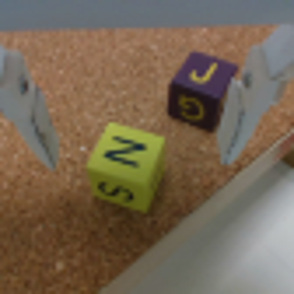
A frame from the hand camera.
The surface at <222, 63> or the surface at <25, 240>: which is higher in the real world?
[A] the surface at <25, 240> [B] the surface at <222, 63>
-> [B] the surface at <222, 63>
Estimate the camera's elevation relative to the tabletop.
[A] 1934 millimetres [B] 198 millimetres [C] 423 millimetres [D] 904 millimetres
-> [B] 198 millimetres
